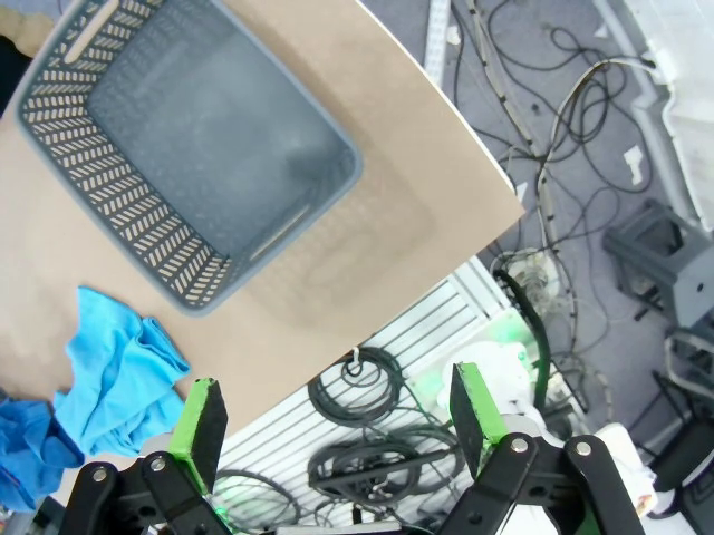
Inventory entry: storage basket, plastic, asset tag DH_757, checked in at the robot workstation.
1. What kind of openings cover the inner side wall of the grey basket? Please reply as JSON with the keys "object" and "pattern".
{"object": "grey basket", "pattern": "rows of small slanted slots"}
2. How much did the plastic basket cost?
Can't tell from the photo.
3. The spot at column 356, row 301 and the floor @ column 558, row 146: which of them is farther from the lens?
floor @ column 558, row 146
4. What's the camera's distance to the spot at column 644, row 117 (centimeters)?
119.1
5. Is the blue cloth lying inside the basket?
No, it's outside the basket.
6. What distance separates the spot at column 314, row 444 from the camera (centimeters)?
79.0
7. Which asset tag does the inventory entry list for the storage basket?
The asset tag listed is DH_757.
